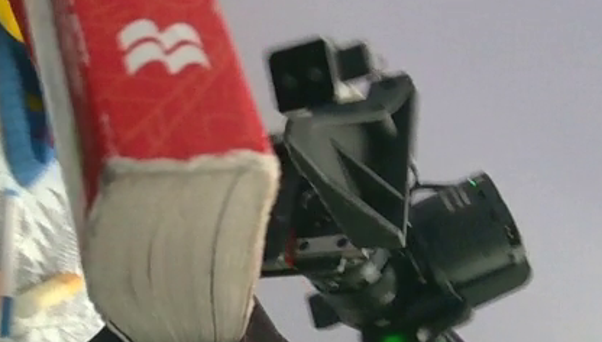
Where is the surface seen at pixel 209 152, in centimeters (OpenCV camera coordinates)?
(-1.2, -0.2, 8.2)

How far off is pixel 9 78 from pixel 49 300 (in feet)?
0.67

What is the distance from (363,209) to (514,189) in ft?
1.77

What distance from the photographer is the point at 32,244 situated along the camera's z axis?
53.7cm

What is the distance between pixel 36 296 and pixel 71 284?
63mm

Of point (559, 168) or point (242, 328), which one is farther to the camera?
point (559, 168)

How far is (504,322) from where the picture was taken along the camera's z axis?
0.81m

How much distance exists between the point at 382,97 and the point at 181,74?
25.2 centimetres

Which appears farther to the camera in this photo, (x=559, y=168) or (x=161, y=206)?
(x=559, y=168)

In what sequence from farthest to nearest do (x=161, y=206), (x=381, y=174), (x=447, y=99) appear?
(x=447, y=99) → (x=381, y=174) → (x=161, y=206)

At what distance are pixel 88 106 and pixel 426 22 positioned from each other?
0.67 m

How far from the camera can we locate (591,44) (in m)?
0.73

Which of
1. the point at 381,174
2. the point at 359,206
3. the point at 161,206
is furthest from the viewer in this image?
the point at 381,174

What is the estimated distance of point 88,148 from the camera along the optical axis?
0.08 m

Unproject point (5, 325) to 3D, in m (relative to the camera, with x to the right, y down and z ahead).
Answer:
(-0.232, 0.121, 0.452)

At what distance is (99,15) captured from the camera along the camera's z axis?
0.09 m

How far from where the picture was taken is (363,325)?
0.39 meters

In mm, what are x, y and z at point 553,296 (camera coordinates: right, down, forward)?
(302, 154, 798)

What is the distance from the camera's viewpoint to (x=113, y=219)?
0.263ft

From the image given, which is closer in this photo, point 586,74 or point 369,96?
point 369,96

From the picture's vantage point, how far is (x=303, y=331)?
0.79 m

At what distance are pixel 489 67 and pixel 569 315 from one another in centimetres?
32.3

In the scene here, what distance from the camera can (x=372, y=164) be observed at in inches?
12.29
